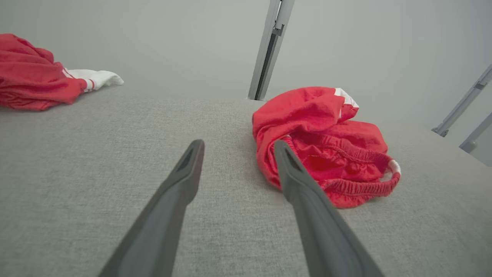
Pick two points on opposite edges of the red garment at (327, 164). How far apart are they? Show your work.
Actual size ≈ 15.2 cm
Opposite edges: (287, 91), (351, 207)
Size in pixels = √((351 − 287)² + (207 − 91)²) = 132 px
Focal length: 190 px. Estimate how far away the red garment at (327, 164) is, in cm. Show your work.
Distance = focal length × actual size / size in pixels = 190 × 15.2 / 132 = 21.9 cm
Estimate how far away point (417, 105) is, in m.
0.87
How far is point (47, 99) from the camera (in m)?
0.25
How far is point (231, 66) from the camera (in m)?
0.64
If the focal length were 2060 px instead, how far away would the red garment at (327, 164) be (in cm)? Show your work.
Distance = focal length × actual size / size in pixels = 2060 × 15.2 / 132 = 237.2 cm
